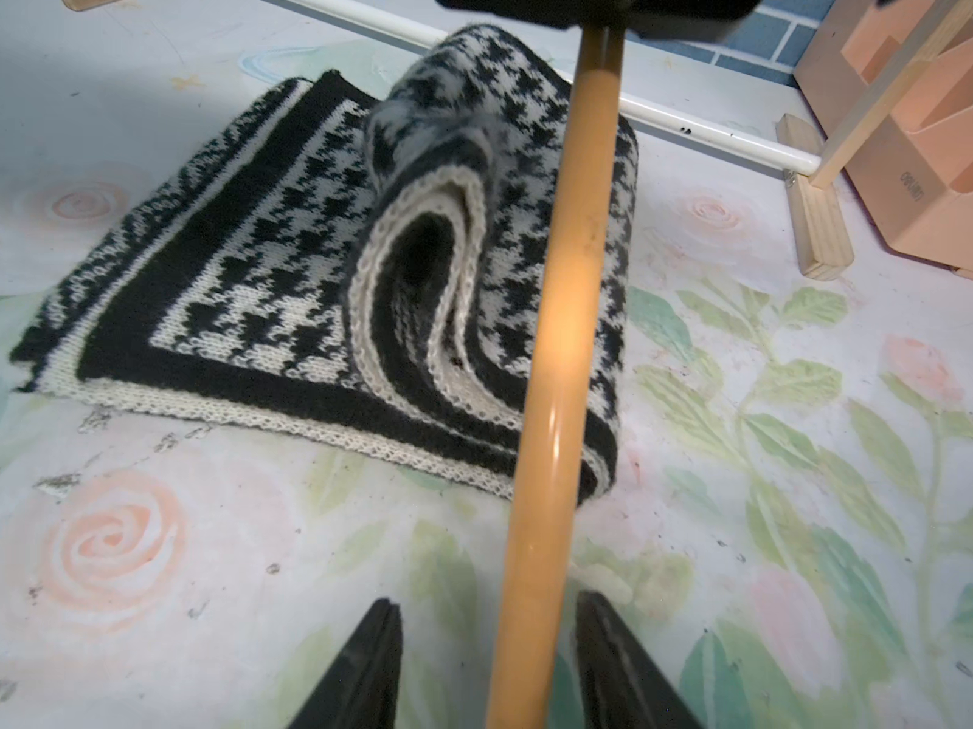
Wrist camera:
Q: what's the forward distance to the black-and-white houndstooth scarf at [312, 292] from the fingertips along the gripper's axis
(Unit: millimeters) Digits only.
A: 111
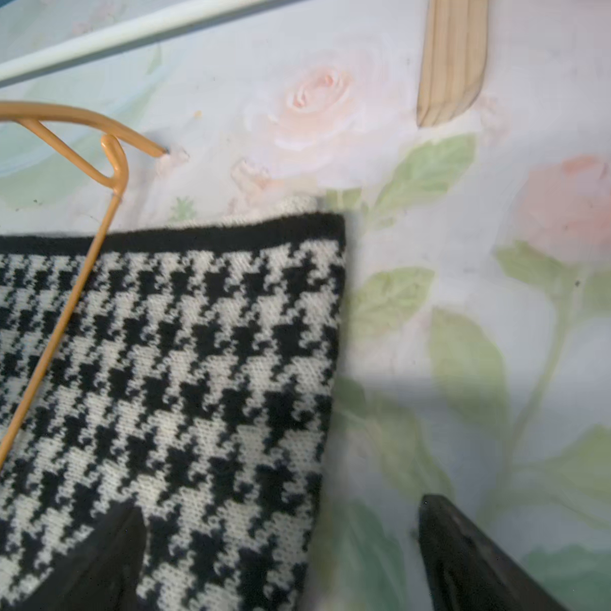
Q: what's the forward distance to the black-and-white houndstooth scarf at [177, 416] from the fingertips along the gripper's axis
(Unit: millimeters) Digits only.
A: 63
